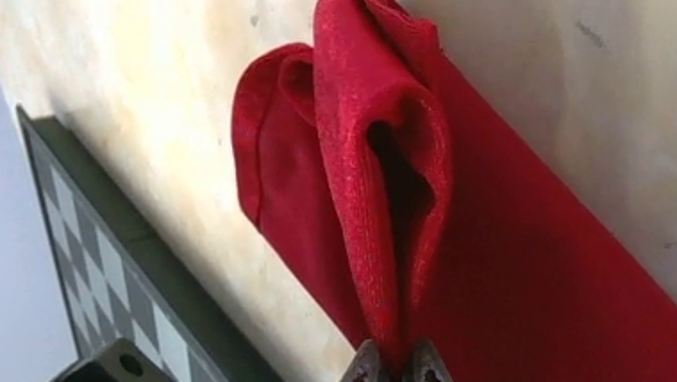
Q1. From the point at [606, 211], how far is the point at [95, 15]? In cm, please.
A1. 29.9 centimeters.

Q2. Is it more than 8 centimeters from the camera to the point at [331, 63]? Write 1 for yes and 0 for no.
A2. 1

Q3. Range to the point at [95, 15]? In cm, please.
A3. 37.8 centimeters.

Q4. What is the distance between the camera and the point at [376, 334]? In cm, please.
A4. 13.8 centimeters.

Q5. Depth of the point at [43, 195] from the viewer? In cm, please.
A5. 50.9 centimeters.

